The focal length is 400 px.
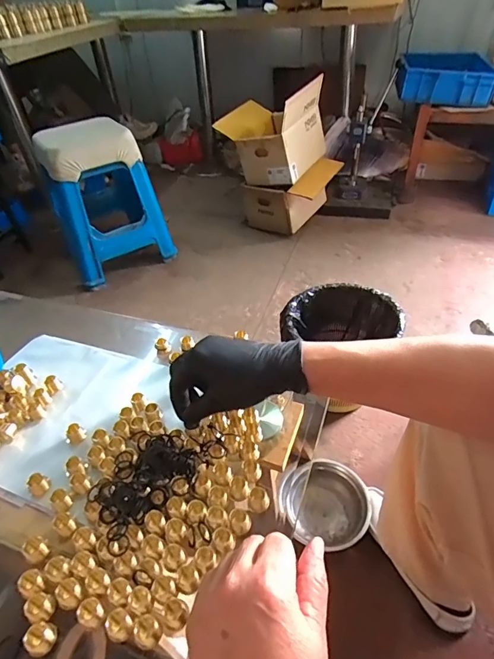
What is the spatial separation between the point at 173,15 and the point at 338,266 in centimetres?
135.5

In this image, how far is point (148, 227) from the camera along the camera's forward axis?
1.50 m

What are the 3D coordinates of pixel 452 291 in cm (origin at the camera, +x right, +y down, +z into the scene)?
(70.4, -12.9, 137.8)

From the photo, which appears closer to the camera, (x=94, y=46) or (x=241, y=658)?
(x=241, y=658)

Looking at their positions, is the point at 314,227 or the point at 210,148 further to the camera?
the point at 210,148

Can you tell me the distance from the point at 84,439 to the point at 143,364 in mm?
127

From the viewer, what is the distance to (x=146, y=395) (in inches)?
19.70

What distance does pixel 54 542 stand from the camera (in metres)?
0.38

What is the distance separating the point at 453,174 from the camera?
2038 mm

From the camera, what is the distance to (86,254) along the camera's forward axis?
1455 millimetres

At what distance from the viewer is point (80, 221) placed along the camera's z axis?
4.544 ft

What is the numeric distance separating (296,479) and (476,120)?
5.341 ft

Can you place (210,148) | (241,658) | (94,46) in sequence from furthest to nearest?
(210,148) > (94,46) > (241,658)

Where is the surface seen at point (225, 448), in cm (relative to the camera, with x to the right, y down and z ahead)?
(-2.2, 12.6, 42.8)

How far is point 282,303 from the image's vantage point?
4.663ft

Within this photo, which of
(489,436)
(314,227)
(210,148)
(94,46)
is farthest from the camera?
(210,148)

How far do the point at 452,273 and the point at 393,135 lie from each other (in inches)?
38.40

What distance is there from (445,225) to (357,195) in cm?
40.3

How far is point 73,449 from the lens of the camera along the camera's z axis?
1.475 ft

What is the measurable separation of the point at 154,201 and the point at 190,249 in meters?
0.26

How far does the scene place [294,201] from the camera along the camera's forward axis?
160.4 centimetres

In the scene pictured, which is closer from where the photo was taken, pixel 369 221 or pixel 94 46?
pixel 369 221

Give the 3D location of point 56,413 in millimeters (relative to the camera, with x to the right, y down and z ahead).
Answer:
(-236, 104, 499)
